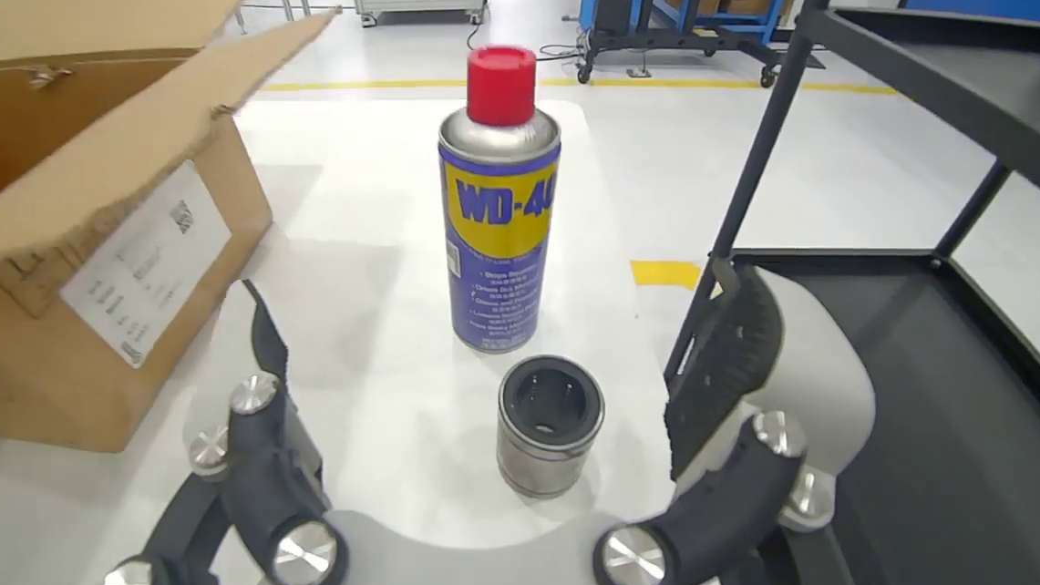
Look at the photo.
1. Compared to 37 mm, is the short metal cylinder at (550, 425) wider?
Yes.
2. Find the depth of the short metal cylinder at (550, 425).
It's roughly 219 mm from the lens.
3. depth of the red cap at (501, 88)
198 mm.
